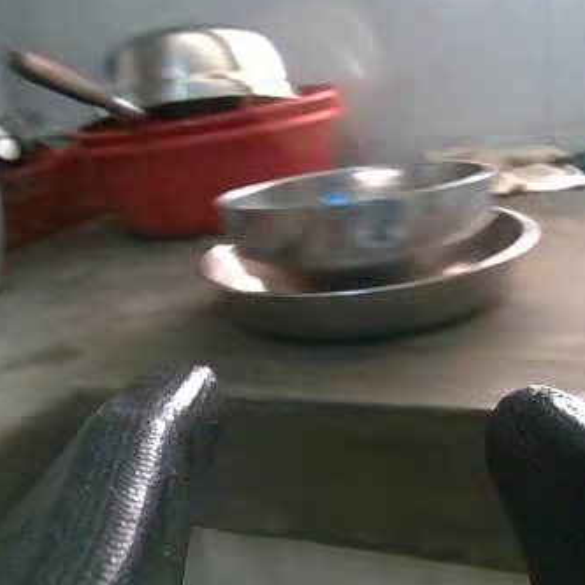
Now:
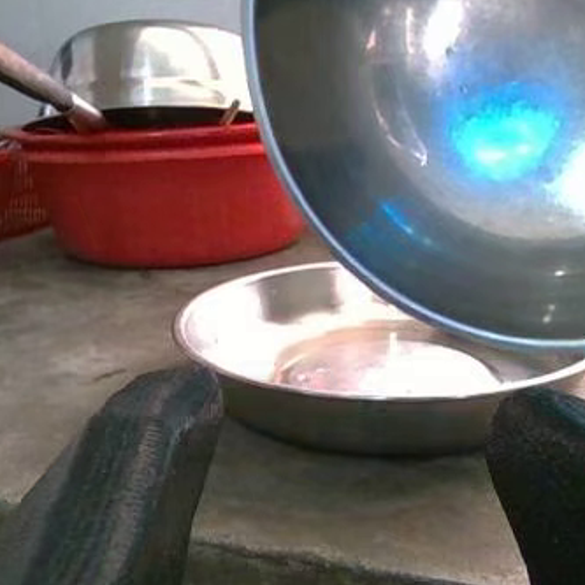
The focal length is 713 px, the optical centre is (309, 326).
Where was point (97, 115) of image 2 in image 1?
[141, 112]
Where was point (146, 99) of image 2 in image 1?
[181, 94]
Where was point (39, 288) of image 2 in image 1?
[106, 260]
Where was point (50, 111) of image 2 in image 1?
[102, 113]
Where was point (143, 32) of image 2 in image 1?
[174, 39]
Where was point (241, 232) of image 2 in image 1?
hidden
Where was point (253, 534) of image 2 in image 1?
[261, 392]
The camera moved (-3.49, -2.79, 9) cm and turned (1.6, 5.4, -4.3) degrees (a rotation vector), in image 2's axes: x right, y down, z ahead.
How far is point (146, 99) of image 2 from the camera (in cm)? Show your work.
Match in image 1: (181, 94)
Lens distortion: small
With the camera's turn undone = (181, 94) rotated by (-1.6, -5.4, 4.3) degrees = (129, 100)
Disparity in x = 129 − 146 = -17 px
Pixels from centre = 129 − 309 = -180 px
Depth = (focal length × move right − pixels from centre × move ahead) ÷ disparity = (713 × (-3.49) − (-180) × 9) ÷ (-17) = (-2488.37 − (-1620)) ÷ (-17) = -868.37 ÷ (-17) = 51.1 cm
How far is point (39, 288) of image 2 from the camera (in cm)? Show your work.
Match in image 1: (106, 260)
Lens distortion: small
With the camera's turn undone = (106, 260) rotated by (-1.6, -5.4, 4.3) degrees = (37, 260)
Disparity in y = 260 − 288 = -28 px
Pixels from centre = 260 − 326 = -66 px
Depth = (focal length × move down − pixels from centre × move ahead) ÷ disparity = (713 × (-2.79) − (-66) × 9) ÷ (-28) = (-1989.27 − (-594)) ÷ (-28) = -1395.27 ÷ (-28) = 49.8 cm
